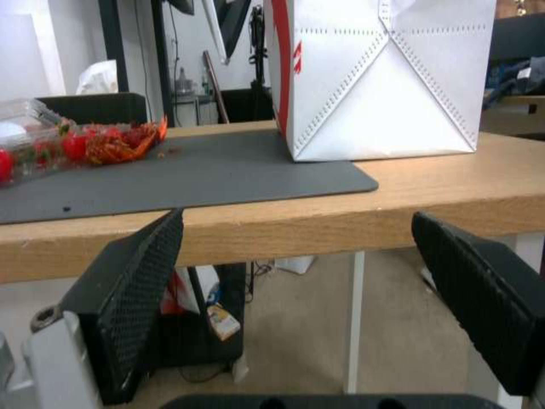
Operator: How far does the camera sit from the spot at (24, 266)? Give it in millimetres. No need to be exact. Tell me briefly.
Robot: About 175 millimeters from the camera.
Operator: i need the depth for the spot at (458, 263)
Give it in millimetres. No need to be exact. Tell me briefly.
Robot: Depth: 90 millimeters.
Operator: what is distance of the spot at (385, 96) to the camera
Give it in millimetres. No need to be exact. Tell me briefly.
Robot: About 282 millimeters.
